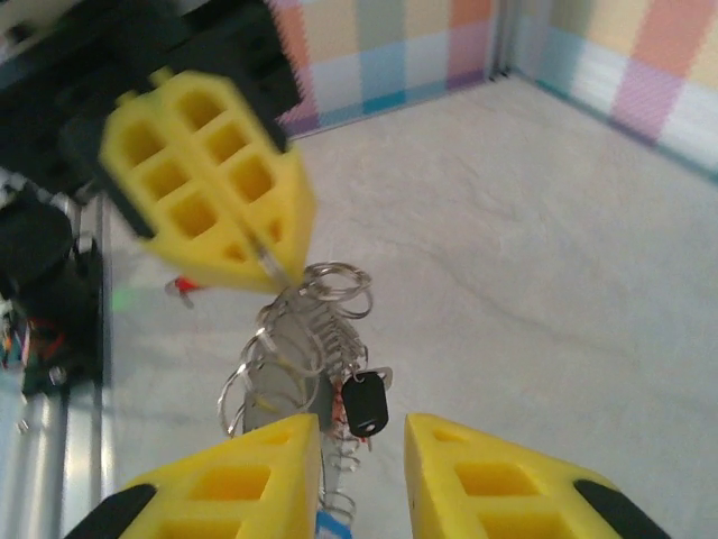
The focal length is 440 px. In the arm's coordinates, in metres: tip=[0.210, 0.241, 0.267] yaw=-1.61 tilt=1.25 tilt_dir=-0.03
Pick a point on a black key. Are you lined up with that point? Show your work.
Black key: at (365, 407)
Going straight down, the gripper lands: below the picture
Offset right in the picture ≈ 0.000 m
Offset up in the picture ≈ 0.024 m
Picture right, in the arm's axes = (cos(yaw), sin(yaw)) = (cos(-1.61), sin(-1.61)) = (-0.039, -0.999)
Picture up, in the arm's axes = (-sin(yaw), cos(yaw)) = (0.999, -0.039)
Move = offset right × picture right + offset up × picture up = 0.000 × (-0.039, -0.999) + 0.024 × (0.999, -0.039) = (0.024, -0.001) m
Goal = tip + move = (0.210, 0.241) + (0.024, -0.001) = (0.234, 0.240) m
Length of the move = √(0.024² + (-0.001)²) = 0.024 m
Lined up (within 0.02 m)? 0.024 ≥ 0.02, so no
